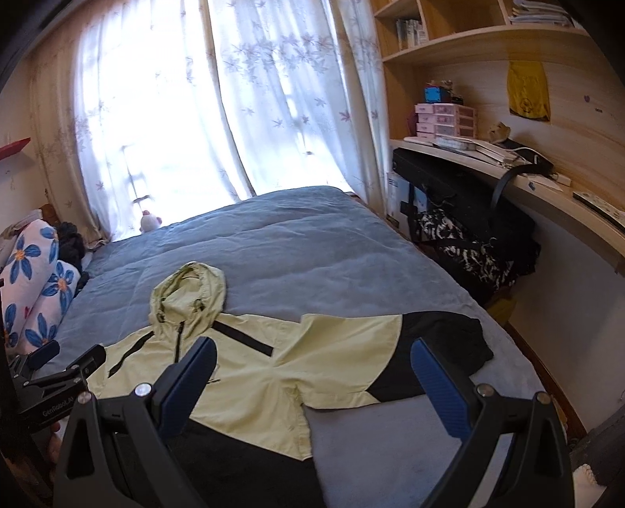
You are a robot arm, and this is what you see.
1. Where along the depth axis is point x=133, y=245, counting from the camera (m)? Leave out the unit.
1.084
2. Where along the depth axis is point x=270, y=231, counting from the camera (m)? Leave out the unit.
0.935
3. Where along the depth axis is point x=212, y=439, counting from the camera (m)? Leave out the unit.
0.295
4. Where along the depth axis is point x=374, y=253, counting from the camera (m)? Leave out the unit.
0.723
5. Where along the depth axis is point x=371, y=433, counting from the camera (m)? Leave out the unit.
0.294
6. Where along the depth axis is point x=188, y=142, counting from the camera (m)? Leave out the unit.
1.132
